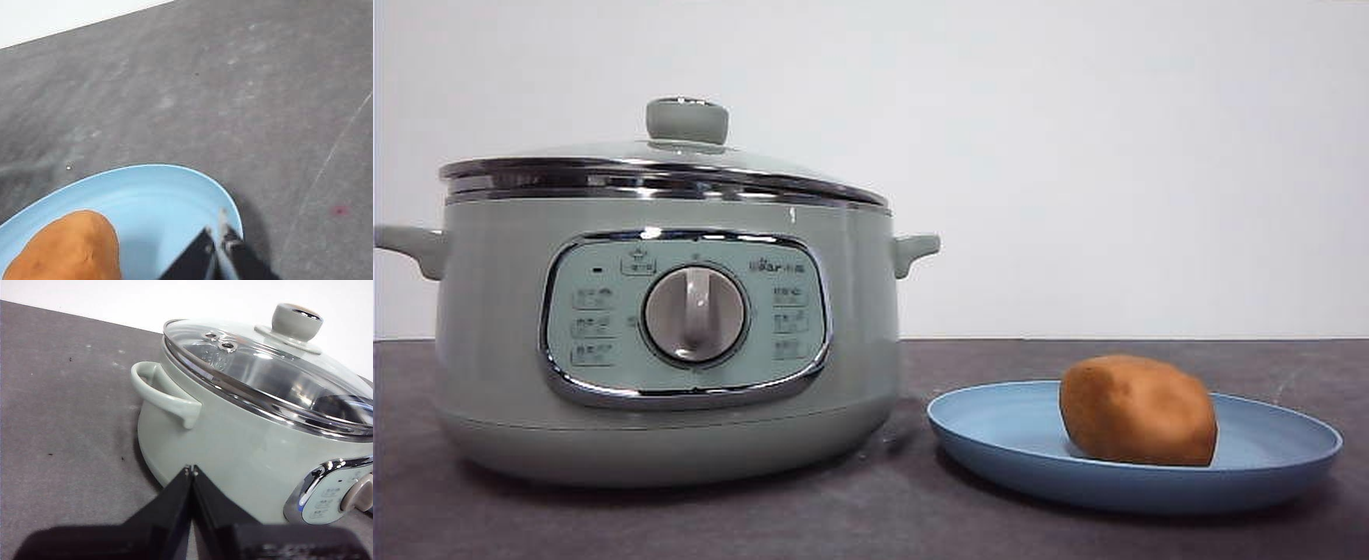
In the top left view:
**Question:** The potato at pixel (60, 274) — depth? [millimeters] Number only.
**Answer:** 253

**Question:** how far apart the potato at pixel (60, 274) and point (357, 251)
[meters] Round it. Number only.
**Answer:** 0.15

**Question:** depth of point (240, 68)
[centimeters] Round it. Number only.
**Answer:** 50

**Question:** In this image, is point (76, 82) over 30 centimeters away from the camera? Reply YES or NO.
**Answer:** YES

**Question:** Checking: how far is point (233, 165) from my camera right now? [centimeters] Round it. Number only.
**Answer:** 37

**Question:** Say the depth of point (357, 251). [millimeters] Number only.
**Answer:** 268

